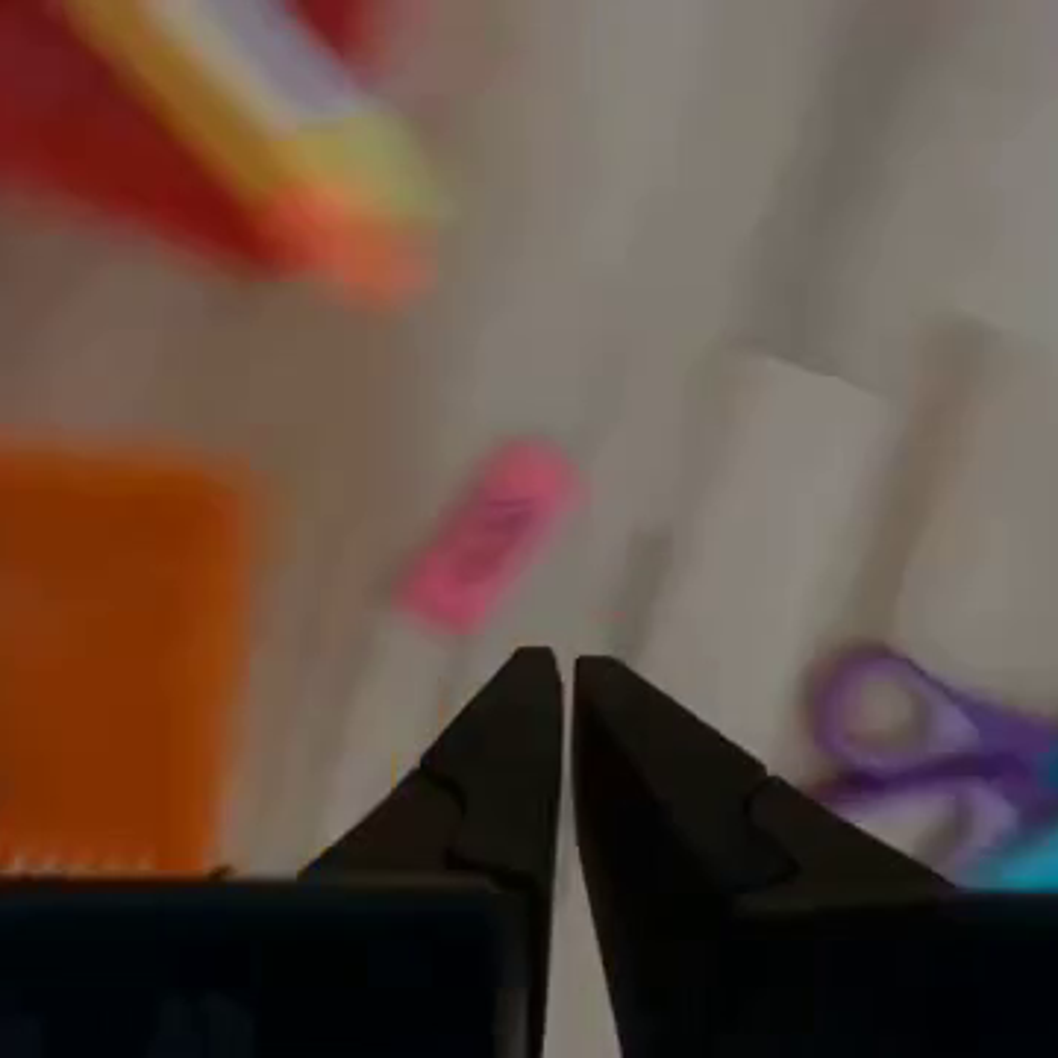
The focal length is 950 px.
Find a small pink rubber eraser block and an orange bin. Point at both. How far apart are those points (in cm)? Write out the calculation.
Small pink rubber eraser block: at (501, 524), depth: about 23.4 cm
Orange bin: at (63, 680), depth: about 21.8 cm
Gap across the image: about 10.7 cm
Depth gap = 23.4 - 21.8 = 1.6 cm
Distance = sqrt(gap across the image^2 + depth gap^2) = sqrt(10.7^2 + 1.6^2) = 10.8 cm
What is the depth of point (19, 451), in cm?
20.9
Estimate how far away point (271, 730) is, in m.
0.232
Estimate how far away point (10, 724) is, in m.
0.218
